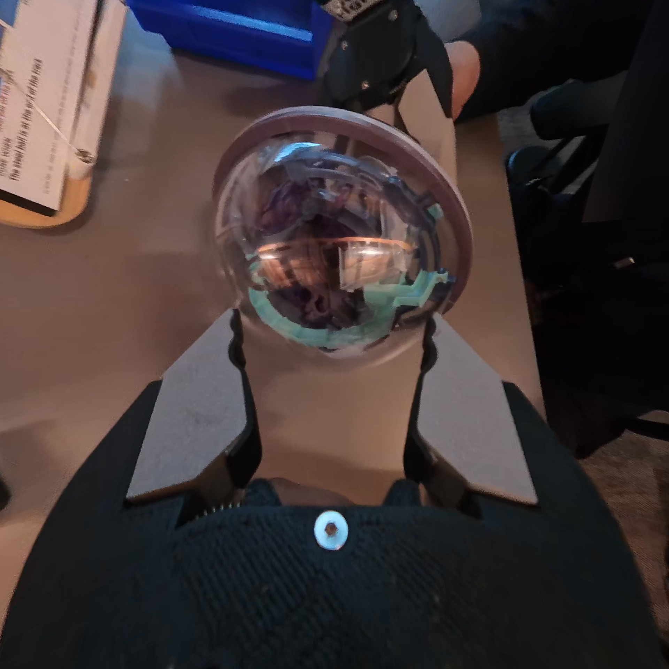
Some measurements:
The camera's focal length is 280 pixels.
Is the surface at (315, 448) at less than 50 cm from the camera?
Yes.

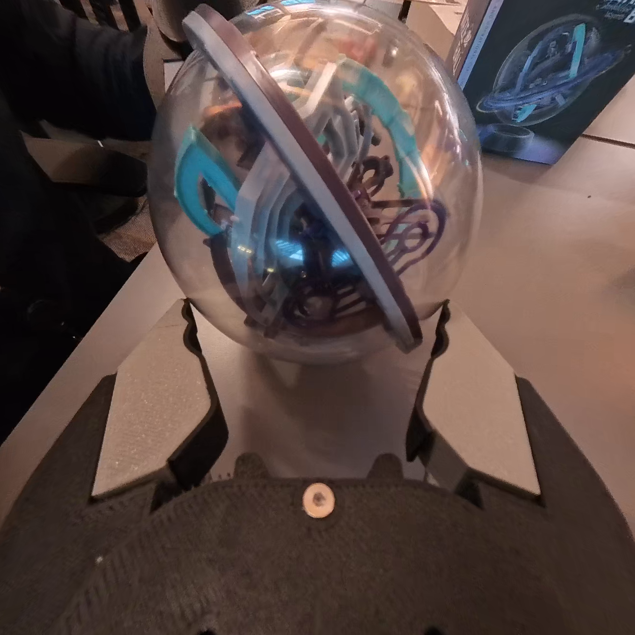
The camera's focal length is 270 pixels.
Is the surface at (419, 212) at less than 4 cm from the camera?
No.

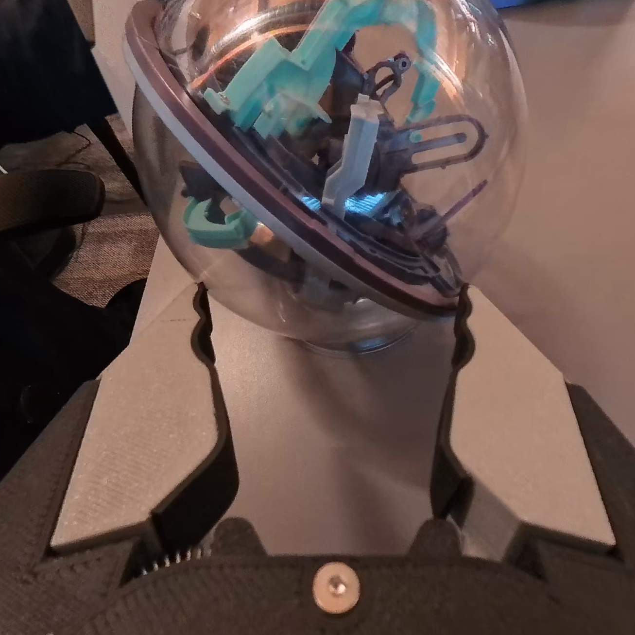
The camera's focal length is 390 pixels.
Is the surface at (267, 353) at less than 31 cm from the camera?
Yes.

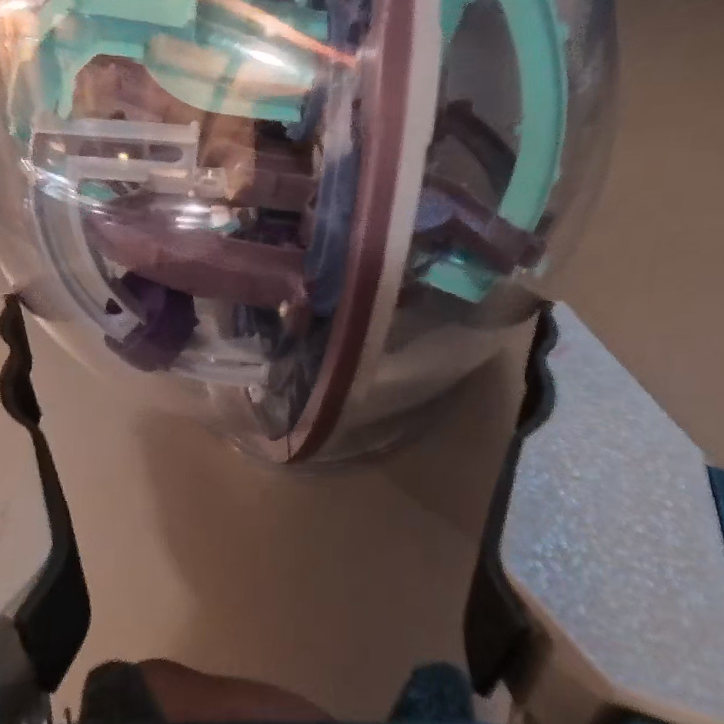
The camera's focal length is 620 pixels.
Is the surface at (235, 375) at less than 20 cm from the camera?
Yes.

